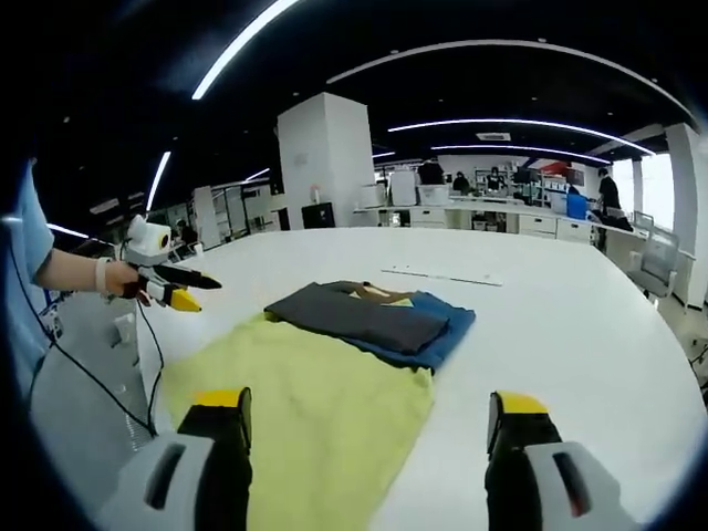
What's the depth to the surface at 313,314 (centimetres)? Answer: It's about 38.6 cm away.
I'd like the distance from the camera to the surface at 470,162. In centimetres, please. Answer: 538.0 cm from the camera.
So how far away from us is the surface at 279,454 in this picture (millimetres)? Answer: It's about 157 mm away.
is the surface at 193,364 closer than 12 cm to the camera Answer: no
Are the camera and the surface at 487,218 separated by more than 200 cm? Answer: yes
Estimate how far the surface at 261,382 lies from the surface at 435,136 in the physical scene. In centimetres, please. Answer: About 655.0 cm apart.
